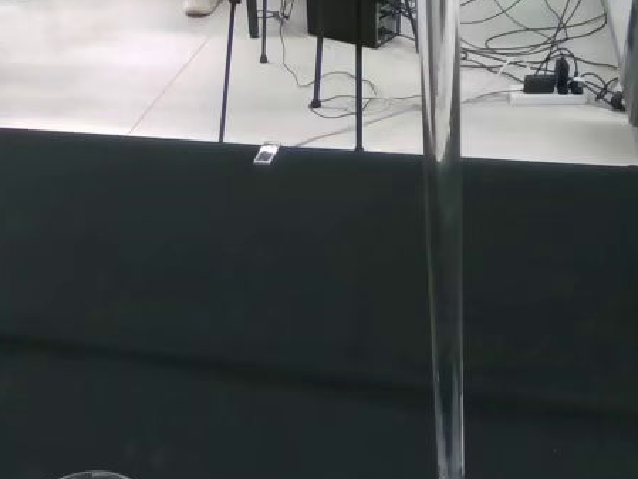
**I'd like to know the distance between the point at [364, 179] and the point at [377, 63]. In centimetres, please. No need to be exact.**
About 214 cm, straight-line.

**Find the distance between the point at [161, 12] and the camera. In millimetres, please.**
Roughly 3394 mm from the viewpoint.

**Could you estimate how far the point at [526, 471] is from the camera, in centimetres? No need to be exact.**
Roughly 54 cm.

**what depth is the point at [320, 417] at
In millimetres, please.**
The camera is 583 mm from the point at [320, 417].

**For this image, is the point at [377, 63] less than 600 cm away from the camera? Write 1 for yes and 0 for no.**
1

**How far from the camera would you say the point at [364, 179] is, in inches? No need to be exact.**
That's 33 in.

